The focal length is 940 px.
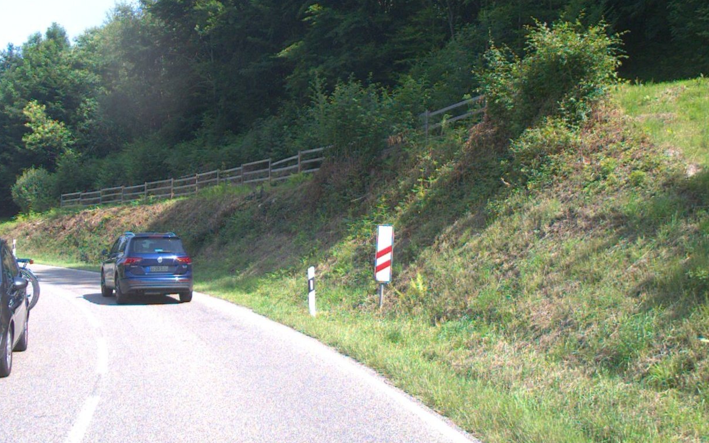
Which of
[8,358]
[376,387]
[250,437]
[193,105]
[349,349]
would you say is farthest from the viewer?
[193,105]

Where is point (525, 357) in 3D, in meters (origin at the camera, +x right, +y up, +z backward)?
(1.68, -1.27, -9.36)

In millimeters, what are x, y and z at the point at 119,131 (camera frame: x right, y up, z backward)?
(-16028, 5879, -63419)

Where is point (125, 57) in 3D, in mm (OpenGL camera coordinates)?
(-15093, 10263, -61335)

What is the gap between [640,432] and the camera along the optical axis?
6424 mm

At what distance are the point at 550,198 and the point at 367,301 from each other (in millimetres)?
5090

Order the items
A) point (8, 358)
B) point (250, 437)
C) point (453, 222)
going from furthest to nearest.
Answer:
point (453, 222)
point (8, 358)
point (250, 437)

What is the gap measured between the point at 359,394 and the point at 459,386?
1073 millimetres

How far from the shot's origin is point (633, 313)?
891 cm

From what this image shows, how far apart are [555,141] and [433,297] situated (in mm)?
3165

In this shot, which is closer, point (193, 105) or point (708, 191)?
point (708, 191)

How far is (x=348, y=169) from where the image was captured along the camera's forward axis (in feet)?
90.0

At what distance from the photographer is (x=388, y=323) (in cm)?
1464

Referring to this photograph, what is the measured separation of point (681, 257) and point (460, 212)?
9395 millimetres

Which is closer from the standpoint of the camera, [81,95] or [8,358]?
[8,358]

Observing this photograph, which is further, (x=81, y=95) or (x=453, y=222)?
(x=81, y=95)

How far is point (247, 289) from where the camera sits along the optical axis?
26007 millimetres

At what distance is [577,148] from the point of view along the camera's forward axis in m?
15.2

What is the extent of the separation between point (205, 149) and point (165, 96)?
18.0 metres

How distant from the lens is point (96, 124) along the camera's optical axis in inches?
2684

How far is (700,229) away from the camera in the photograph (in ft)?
31.9

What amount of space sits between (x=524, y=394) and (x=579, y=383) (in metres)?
0.49

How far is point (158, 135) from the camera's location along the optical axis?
5779 centimetres
